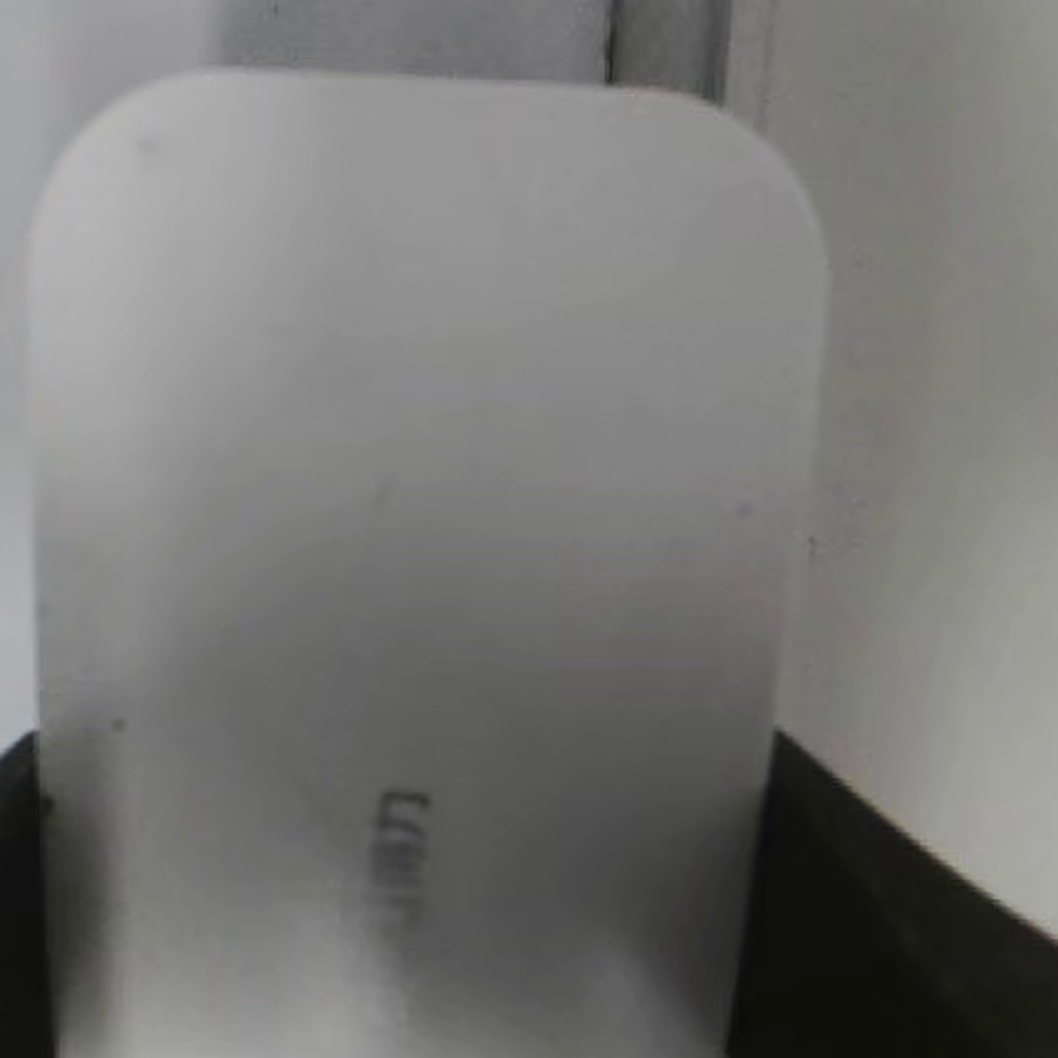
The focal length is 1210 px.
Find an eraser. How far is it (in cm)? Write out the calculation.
Location: (412, 494)
Opposite edges: (40, 629), (779, 629)
Size in pixels = 779 - 40 = 739 px
Actual size ~ 5.9 cm
Distance = focal length * actual size / size in pixels = 1210 * 5.9 / 739 = 9.7 cm
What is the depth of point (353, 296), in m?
0.09
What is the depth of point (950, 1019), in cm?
7.2
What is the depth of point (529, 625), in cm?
9.5
